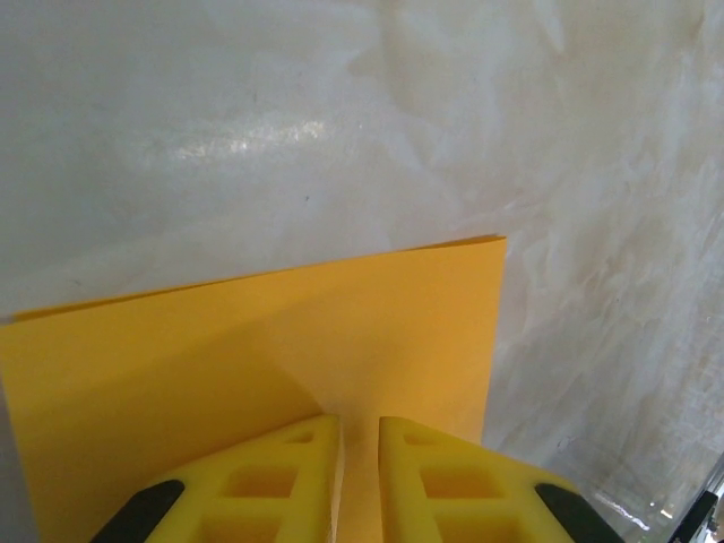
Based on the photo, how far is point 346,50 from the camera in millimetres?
72

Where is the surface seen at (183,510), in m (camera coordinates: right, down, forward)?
(-0.022, 0.030, 0.057)

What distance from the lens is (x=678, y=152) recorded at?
16.6cm

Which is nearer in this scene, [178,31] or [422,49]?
[178,31]

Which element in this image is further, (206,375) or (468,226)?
(468,226)

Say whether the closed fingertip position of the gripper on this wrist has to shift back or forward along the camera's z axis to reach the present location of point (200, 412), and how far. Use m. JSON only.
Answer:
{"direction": "back", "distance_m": 0.021}

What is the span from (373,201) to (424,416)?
5.7cm

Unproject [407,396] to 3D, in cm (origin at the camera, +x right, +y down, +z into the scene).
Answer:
(1.2, 2.8, 10.4)

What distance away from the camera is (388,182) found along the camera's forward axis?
8.5 cm

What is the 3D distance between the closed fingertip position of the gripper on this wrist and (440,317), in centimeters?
3.3

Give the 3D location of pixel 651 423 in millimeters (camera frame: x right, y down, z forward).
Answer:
(162, 81, 241)

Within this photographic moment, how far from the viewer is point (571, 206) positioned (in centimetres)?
12.8

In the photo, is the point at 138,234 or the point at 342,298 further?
the point at 342,298

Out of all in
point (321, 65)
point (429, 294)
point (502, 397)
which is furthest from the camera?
point (502, 397)

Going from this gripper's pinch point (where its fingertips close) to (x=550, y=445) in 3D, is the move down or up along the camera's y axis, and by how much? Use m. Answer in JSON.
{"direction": "down", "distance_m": 0.029}

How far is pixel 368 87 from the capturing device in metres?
0.076

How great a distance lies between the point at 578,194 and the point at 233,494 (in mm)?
119

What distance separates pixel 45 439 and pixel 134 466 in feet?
0.045

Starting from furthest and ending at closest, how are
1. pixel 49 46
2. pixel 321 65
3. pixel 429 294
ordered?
pixel 429 294
pixel 321 65
pixel 49 46

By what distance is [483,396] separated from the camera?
0.125 m

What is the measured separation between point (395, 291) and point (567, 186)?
0.066 meters

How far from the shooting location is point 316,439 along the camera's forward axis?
0.078m

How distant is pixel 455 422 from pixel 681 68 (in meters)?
0.141

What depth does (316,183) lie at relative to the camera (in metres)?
0.075

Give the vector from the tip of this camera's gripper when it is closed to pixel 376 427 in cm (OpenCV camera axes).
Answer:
(0.4, 0.0, 0.7)

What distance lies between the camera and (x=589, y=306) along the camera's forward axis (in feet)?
0.504

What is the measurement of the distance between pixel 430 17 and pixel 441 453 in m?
0.077
